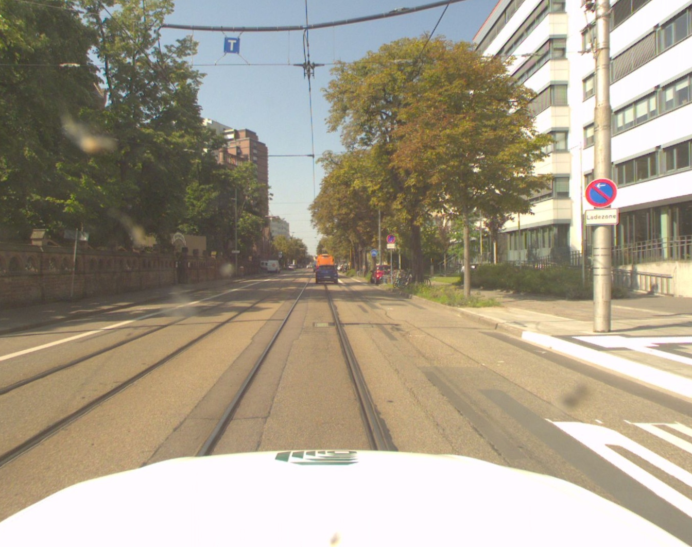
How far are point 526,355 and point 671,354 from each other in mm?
2078

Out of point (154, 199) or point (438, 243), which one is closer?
point (154, 199)

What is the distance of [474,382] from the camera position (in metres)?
6.73

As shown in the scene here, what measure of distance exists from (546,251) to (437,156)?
2199 cm

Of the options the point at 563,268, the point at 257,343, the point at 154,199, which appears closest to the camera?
the point at 257,343

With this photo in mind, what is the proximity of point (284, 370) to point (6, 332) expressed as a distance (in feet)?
29.9

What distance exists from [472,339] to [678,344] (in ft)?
11.5

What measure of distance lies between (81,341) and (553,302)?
50.9 ft

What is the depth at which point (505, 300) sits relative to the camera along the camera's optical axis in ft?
67.6

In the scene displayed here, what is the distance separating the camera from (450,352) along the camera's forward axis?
9037 mm

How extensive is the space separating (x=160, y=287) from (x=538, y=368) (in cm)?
2855

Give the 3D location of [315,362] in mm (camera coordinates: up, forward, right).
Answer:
(-1377, 7824, -499)

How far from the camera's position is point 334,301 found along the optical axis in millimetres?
21309

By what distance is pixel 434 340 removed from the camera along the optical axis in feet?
35.0

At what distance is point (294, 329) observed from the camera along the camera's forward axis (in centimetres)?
1195

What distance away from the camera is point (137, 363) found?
774 centimetres

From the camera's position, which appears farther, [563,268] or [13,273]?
[563,268]

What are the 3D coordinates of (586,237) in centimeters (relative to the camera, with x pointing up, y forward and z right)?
(237, 3368, 1548)

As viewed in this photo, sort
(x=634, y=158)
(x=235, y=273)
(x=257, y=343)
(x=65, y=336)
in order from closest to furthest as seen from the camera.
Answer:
1. (x=257, y=343)
2. (x=65, y=336)
3. (x=634, y=158)
4. (x=235, y=273)

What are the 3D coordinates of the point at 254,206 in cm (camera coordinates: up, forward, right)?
(981, 7247, -1376)

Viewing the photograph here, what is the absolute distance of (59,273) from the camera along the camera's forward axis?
64.1 ft

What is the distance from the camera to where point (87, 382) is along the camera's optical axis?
641 centimetres

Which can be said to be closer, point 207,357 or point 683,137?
point 207,357
